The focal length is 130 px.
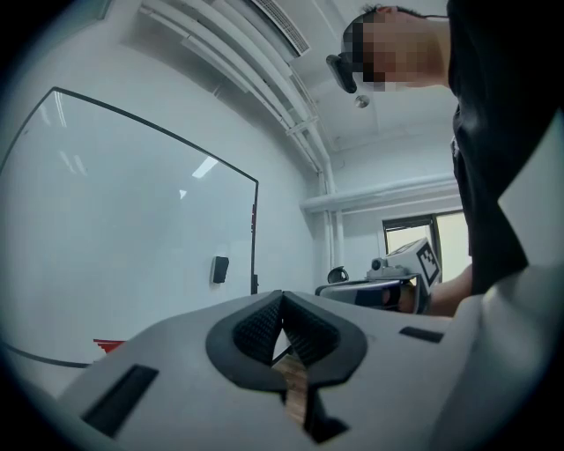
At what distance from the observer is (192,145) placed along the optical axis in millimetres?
499

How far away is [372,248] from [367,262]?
0.23m

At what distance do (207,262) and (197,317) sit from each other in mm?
545

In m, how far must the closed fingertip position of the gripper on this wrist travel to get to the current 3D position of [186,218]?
0.55

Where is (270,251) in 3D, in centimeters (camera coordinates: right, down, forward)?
(-13.1, 26.0, 135.3)

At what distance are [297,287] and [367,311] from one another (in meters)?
1.84

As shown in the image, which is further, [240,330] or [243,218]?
[243,218]

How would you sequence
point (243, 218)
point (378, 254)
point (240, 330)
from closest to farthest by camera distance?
point (240, 330) < point (243, 218) < point (378, 254)

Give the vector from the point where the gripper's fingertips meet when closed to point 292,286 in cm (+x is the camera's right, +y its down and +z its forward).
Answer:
(11.2, 72.2, 150.5)

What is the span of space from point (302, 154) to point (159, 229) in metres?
2.58

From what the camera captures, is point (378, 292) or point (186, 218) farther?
point (186, 218)

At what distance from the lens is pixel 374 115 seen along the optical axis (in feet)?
5.12

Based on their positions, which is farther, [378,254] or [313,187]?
[313,187]

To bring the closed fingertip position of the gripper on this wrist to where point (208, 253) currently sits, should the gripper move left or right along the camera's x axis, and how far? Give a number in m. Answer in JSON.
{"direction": "left", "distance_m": 0.337}

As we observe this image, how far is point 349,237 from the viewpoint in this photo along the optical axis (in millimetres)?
2056

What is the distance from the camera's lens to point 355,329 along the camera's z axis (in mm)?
60

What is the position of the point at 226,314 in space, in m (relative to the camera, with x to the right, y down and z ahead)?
(-0.035, 0.055, 0.070)

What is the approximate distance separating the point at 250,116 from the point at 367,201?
192.9cm

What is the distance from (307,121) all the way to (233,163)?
104.3 centimetres

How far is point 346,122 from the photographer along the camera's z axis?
1.81 metres

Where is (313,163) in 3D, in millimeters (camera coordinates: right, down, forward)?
(514, -1067, 2091)

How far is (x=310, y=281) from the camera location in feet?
6.86

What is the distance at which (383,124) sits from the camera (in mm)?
1665

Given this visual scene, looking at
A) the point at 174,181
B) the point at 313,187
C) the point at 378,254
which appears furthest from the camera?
the point at 313,187

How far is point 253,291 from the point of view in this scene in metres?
0.70

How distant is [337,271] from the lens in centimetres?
136.1

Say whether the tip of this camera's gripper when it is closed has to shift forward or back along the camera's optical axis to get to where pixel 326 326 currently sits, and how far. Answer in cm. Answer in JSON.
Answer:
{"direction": "back", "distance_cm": 4.5}
